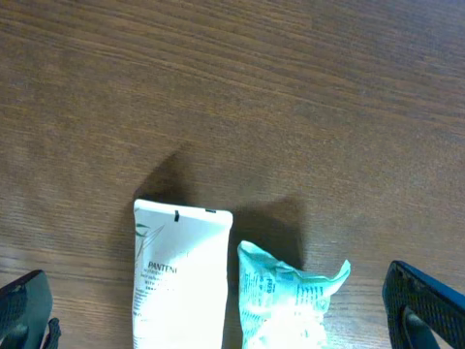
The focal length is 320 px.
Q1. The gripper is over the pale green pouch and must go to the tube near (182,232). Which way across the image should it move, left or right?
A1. Left.

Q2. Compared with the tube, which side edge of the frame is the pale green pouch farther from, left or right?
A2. Left.

